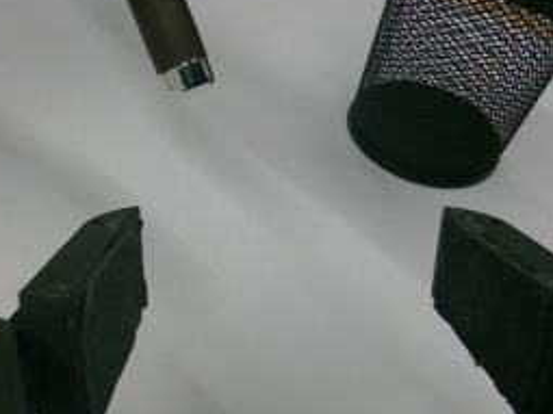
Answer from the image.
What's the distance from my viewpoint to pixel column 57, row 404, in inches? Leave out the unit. 2.6
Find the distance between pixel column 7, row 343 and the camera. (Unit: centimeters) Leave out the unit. 6.0
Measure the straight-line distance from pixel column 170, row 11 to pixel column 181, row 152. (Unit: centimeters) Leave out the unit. 8.6
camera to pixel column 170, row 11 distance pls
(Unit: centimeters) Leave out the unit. 15.1
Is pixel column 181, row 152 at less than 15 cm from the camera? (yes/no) No.
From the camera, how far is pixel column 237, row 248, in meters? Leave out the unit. 0.195
